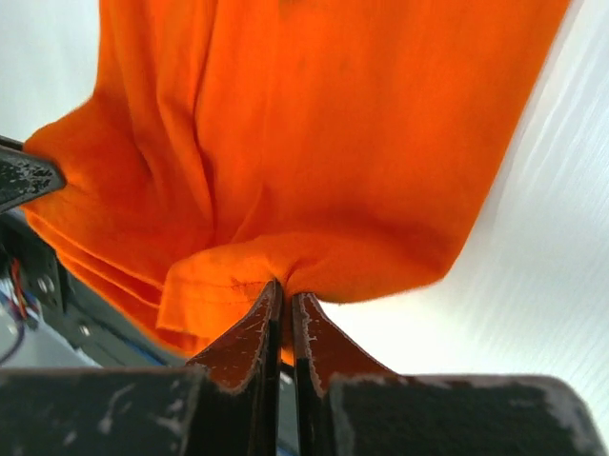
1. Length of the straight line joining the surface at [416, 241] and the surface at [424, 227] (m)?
0.007 m
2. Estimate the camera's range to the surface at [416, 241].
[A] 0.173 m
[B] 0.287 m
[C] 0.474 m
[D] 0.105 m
A
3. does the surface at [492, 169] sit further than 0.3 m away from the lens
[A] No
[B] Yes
A
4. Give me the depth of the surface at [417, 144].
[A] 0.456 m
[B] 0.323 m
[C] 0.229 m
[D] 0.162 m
D
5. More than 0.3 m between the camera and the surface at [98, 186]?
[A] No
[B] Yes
A
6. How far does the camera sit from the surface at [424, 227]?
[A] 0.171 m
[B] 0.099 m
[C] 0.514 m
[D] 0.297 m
A
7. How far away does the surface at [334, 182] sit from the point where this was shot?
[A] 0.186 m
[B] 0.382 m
A
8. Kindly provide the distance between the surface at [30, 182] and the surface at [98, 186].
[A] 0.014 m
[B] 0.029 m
B
